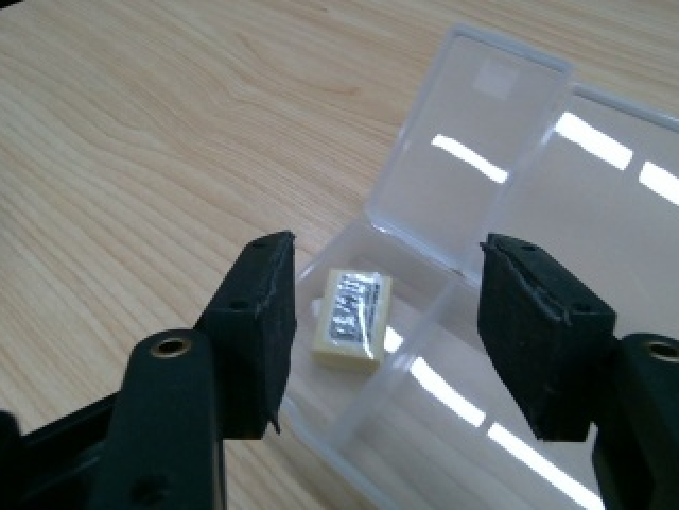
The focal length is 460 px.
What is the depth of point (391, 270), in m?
0.181
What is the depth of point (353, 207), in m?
0.203
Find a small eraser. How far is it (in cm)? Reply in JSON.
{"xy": [346, 345], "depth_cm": 15.2}
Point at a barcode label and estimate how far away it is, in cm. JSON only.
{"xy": [357, 285], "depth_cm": 16.3}
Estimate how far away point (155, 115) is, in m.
0.244
